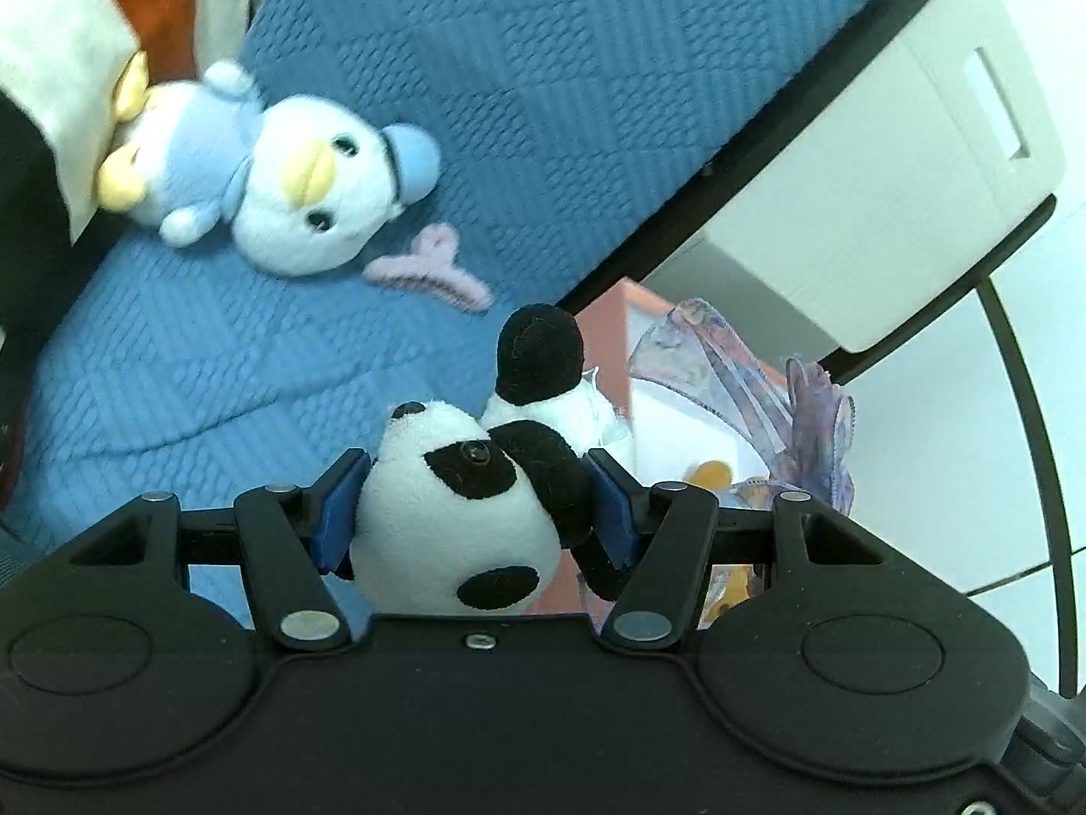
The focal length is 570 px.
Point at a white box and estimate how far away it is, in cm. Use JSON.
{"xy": [898, 149], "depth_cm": 34.8}
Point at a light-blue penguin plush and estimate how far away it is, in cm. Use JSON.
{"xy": [285, 179], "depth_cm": 34.8}
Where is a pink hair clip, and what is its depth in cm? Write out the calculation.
Location: (434, 267)
Endpoints: (427, 292), (446, 223)
Apparent size = √((446 - 427)² + (292 - 223)²) = 72 px
Real size ≈ 6.1 cm
Depth = focal length × real size / apparent size = 570 × 6.1 / 72 = 48.3 cm
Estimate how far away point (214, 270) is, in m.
0.395
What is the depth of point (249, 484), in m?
0.341
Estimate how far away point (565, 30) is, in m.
0.344
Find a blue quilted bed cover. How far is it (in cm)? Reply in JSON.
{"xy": [482, 36], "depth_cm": 35.4}
